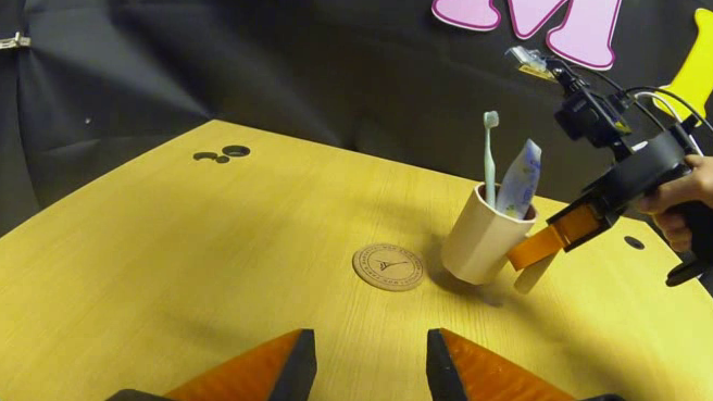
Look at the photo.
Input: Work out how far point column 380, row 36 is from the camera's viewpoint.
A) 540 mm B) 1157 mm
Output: A
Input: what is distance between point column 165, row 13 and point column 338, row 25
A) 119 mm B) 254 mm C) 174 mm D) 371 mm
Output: D
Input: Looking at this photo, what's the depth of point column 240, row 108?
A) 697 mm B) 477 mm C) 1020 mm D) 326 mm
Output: A
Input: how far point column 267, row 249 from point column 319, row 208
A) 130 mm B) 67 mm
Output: A
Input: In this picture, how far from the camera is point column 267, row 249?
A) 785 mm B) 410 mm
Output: B
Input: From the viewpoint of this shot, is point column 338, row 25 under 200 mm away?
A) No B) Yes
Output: A
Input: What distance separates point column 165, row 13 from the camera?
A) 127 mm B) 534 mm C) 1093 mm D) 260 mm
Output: B
